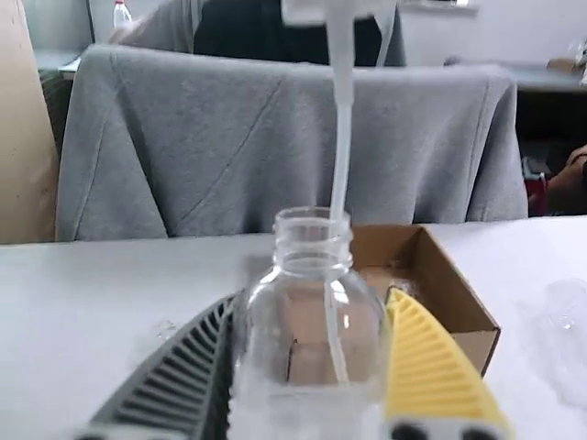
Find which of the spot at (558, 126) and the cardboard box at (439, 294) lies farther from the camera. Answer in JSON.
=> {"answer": "spot at (558, 126)"}
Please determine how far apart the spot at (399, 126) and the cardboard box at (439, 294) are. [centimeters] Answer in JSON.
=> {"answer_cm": 19.2}
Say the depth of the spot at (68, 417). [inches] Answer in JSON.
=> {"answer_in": 11.0}
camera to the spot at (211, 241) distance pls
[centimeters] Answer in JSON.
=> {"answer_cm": 48.9}
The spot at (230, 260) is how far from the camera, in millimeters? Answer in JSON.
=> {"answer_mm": 454}
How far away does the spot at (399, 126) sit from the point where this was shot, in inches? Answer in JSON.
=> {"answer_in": 18.1}
